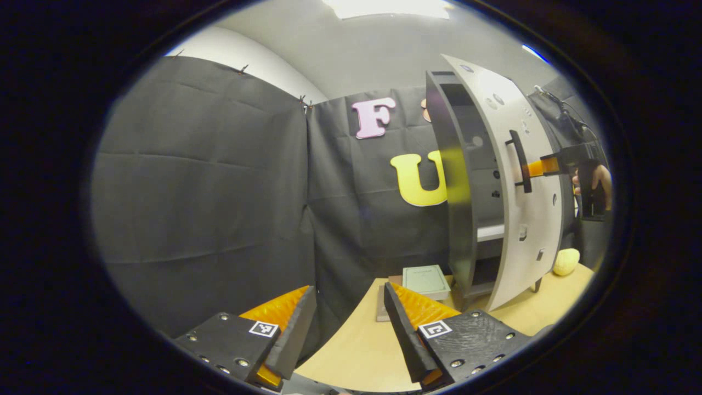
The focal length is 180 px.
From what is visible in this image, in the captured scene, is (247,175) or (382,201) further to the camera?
(382,201)

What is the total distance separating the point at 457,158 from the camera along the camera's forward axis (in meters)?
0.47

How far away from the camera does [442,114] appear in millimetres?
489

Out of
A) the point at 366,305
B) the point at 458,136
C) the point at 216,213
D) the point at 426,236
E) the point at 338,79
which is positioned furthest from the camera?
the point at 338,79

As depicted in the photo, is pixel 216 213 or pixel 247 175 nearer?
pixel 216 213

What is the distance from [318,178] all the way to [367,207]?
373 mm

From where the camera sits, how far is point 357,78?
2.09 meters

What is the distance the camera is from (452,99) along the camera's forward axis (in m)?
0.57

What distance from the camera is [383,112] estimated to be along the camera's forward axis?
1016mm

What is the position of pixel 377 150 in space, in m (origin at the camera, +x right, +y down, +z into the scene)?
(0.162, -0.335, 0.999)

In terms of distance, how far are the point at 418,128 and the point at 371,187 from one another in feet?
1.70

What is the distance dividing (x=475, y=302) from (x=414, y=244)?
500 millimetres

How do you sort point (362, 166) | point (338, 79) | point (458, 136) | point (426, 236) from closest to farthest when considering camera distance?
point (458, 136) < point (426, 236) < point (362, 166) < point (338, 79)

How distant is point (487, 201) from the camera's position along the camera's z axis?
0.60m

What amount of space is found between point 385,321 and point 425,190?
743 mm

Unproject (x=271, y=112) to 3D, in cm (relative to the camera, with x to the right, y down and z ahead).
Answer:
(-48.9, -61.2, 87.7)

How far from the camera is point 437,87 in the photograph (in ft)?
1.38

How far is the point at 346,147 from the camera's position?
106.0 cm

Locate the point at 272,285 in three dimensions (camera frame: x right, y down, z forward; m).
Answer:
(-0.366, 0.459, 0.679)

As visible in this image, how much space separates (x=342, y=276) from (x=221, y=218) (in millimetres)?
815

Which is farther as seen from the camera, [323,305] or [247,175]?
[323,305]

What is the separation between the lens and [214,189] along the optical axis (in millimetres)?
526

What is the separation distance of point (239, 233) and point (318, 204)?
0.55 m
